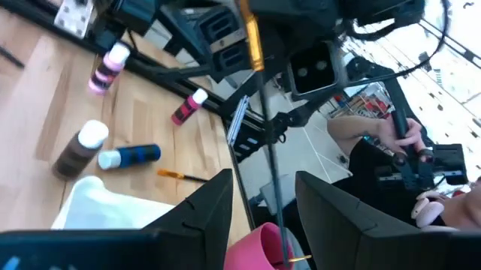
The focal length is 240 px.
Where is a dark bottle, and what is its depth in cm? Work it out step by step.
Pixel: (84, 145)
Edge pixels: (70, 141), (91, 159)
Size in the image = sqrt((91 - 70)**2 + (159 - 141)**2) = 28 px
Actual size ~ 3.2 cm
Depth = focal length * actual size / size in the image = 240 * 3.2 / 28 = 27.4 cm
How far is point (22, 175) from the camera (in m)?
0.293
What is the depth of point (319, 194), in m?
0.081
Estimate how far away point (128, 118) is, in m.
0.471
